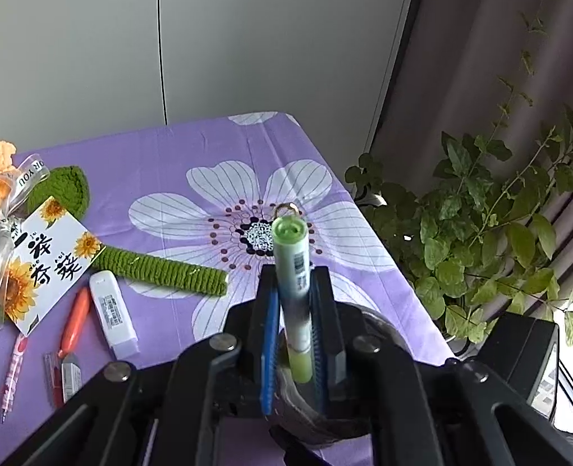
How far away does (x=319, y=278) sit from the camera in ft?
0.371

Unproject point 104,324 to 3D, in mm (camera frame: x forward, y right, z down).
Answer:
(230, -137, 73)

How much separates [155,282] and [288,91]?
550 millimetres

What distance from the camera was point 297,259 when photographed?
10.0 cm

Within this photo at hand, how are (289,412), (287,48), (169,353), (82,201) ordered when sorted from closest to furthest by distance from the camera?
1. (289,412)
2. (169,353)
3. (82,201)
4. (287,48)

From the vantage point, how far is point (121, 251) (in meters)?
0.263

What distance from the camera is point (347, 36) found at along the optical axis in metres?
0.625

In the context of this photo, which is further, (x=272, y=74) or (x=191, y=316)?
(x=272, y=74)

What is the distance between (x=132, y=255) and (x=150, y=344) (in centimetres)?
7.4

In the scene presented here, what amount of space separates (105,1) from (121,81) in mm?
153

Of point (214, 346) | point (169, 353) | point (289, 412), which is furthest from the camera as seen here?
point (169, 353)

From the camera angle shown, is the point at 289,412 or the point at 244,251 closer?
the point at 289,412

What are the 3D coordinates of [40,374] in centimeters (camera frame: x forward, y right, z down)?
(20.5, -19.3, 11.8)

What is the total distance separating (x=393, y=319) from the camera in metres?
0.279

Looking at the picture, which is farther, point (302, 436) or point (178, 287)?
point (178, 287)

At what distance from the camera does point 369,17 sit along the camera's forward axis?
1.980 feet

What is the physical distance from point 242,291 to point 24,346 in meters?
0.199

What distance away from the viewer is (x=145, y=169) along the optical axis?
1.196 ft

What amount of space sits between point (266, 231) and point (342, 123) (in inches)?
22.63

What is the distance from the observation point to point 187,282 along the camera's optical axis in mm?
266

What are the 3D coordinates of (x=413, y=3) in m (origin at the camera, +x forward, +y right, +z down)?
(0.622, 0.292, -0.519)

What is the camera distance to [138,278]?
263 mm

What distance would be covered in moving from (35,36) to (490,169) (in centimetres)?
80.9
